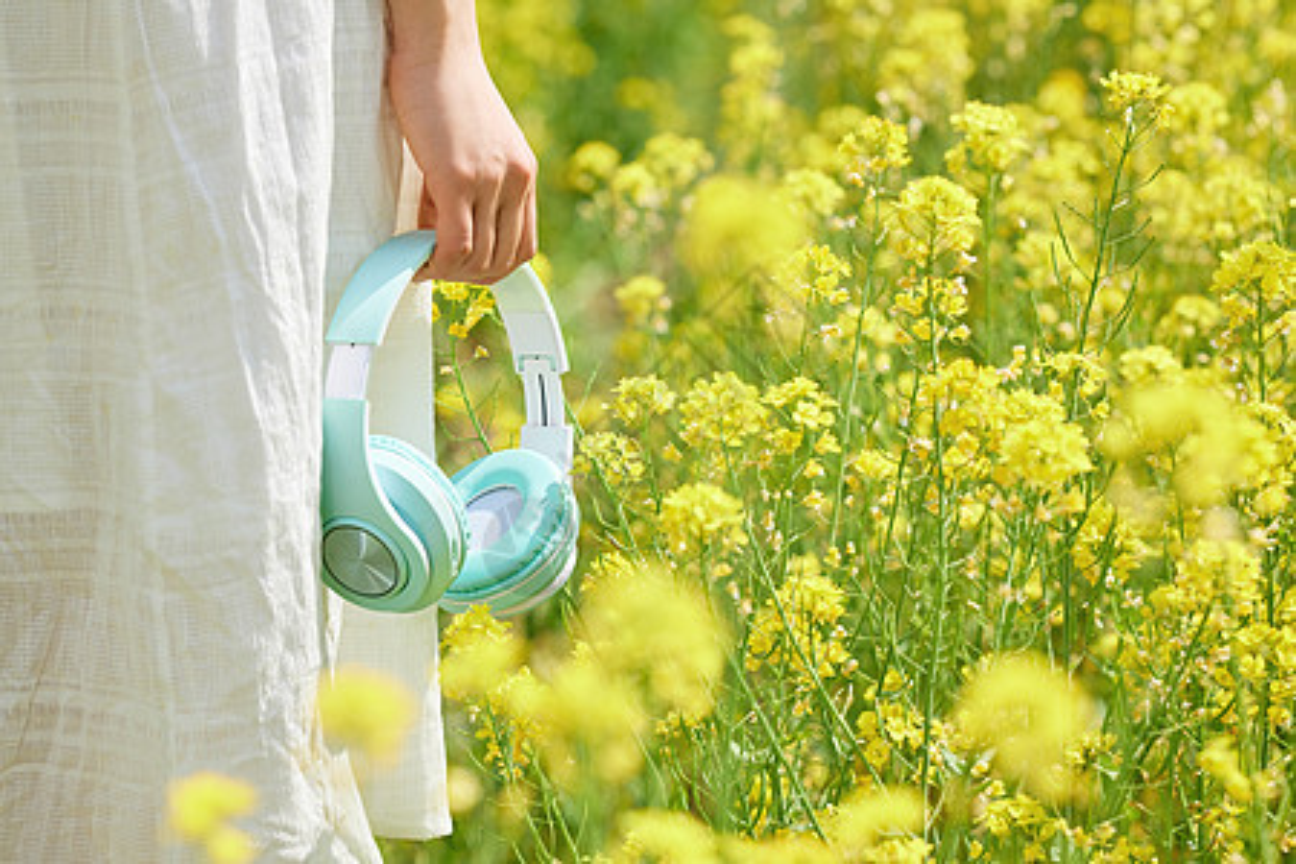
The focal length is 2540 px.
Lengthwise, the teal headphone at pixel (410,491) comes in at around 17.8 cm.
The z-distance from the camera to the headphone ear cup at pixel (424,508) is 117.1 cm.
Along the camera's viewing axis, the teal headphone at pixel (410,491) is 117.3 cm out.
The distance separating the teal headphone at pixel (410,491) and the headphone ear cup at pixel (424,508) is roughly 1.1 cm.
